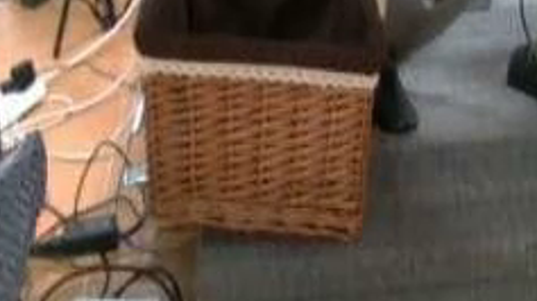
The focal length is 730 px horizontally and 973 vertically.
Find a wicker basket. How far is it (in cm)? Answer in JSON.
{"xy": [257, 145], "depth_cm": 95.4}
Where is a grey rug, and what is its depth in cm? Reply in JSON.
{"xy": [520, 225], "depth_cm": 100.4}
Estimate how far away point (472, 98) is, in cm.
129.9
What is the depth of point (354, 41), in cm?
108.5
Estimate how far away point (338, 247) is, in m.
0.989
